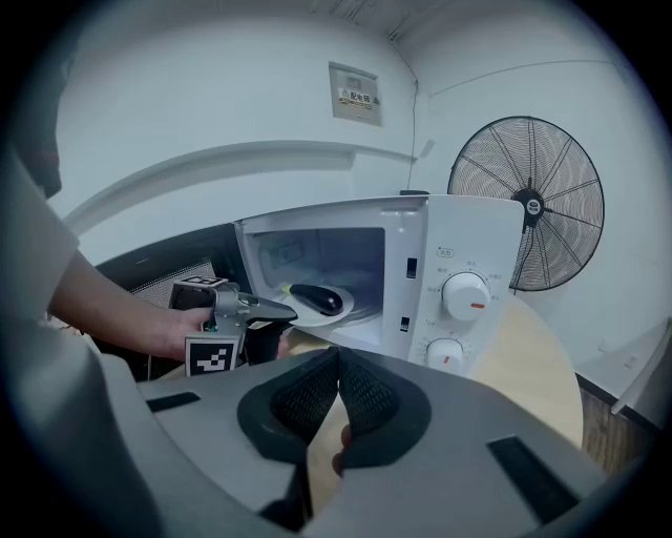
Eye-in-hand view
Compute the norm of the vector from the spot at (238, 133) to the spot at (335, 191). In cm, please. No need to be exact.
Somewhere around 75 centimeters.
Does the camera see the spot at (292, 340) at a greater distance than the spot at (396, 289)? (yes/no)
yes
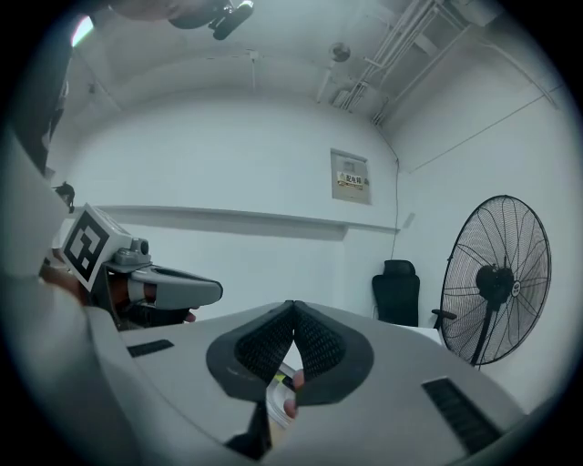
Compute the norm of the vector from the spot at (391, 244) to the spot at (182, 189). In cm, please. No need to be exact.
Somewhere around 195 centimeters.
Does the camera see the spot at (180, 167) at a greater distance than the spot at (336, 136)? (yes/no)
no
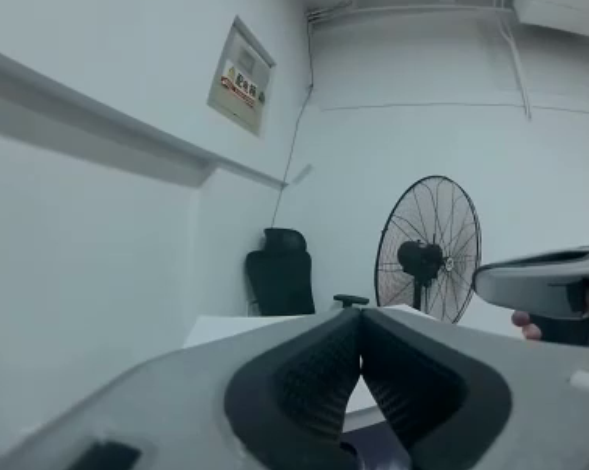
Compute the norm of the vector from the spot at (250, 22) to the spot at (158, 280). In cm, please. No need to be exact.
Somewhere around 138 centimeters.
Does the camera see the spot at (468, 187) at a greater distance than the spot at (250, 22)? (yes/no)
yes
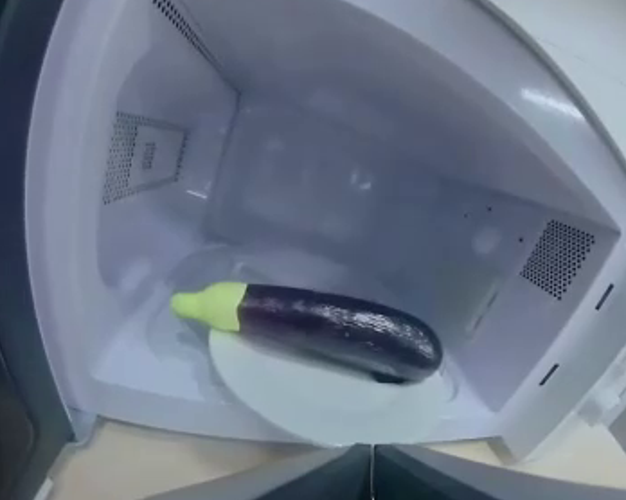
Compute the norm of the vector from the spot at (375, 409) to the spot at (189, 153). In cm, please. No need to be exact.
Somewhere around 29 centimeters.
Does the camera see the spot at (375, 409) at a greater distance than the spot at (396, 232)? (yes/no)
no
